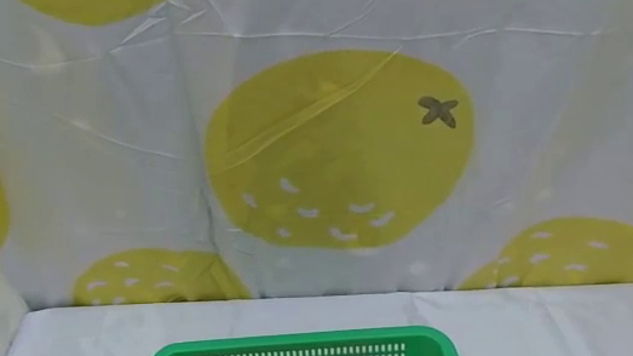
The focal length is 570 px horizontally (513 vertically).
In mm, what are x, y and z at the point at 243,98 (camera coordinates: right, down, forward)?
(-81, -98, 621)

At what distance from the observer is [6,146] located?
634 millimetres

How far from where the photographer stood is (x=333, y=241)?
774 millimetres

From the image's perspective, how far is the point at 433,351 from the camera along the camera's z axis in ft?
2.14

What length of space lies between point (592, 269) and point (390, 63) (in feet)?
1.50

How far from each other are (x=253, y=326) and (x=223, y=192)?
0.23m

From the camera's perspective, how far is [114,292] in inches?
32.38

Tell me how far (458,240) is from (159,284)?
1.389ft

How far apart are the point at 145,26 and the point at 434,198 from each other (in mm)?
421

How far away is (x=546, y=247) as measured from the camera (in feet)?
2.64

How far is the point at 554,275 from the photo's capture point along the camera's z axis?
2.784 ft

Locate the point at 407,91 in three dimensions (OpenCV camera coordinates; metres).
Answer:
(0.096, -0.105, 0.642)

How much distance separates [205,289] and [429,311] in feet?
1.05

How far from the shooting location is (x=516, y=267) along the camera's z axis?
833mm

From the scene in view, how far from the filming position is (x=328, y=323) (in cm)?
80.3

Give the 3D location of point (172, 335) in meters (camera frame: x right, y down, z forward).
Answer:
(-0.201, 0.246, 0.772)

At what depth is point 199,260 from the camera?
79.1cm
